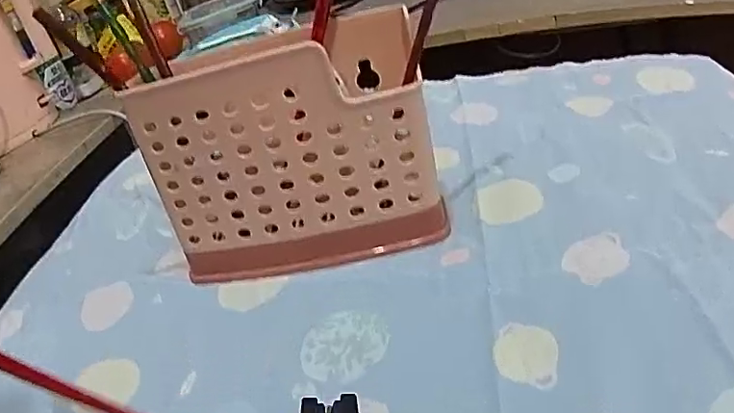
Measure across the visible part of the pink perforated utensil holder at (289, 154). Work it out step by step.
Real size: about 17.8 cm
Edge pixels: (155, 183), (426, 121)
Size in the image = sqrt((426 - 155)^2 + (183 - 121)^2) = 278 px
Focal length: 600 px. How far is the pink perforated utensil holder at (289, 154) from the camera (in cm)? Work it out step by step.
Distance = focal length * real size / size in the image = 600 * 17.8 / 278 = 38.4 cm
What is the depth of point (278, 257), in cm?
39.7
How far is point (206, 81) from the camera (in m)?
0.330
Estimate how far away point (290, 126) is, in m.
0.344
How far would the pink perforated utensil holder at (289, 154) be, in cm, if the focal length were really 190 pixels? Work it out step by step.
Distance = focal length * real size / size in the image = 190 * 17.8 / 278 = 12.2 cm
